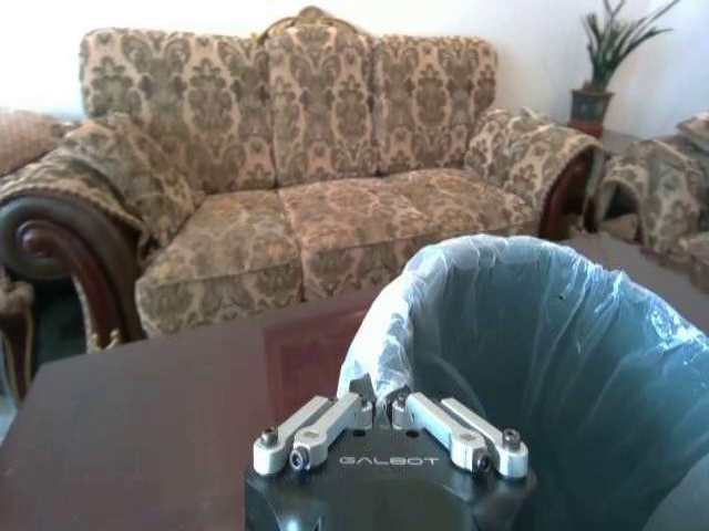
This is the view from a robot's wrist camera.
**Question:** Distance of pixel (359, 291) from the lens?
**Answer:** 96.0 cm.

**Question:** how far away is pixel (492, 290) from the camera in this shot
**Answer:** 30.7 cm.

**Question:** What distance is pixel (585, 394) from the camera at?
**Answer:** 28.0 cm.

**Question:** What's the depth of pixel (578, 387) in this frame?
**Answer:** 28.4 cm.

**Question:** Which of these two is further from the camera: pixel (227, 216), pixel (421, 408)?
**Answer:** Pixel (227, 216).

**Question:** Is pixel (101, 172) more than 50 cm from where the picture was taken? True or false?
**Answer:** True.

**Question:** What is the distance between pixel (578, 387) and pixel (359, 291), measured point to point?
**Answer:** 69.8 cm.

